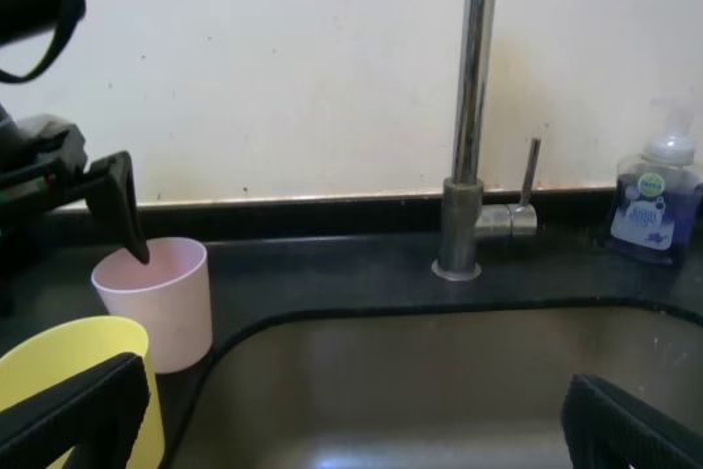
Where would you grab the pink cup at (x=162, y=301), its right or left side, to pull it out toward the nearest side edge of the image?

left

Say the faucet at (x=468, y=140) is blown leftward. Does it drift toward the edge or the middle of the image?

the middle

If the camera were pointing due south, would the faucet at (x=468, y=140) be east or west of the soap bottle at (x=658, y=194)?

east

Nudging the pink cup at (x=162, y=301) so it sits nearer the image's vertical centre line means moving it which way, right or left?

right

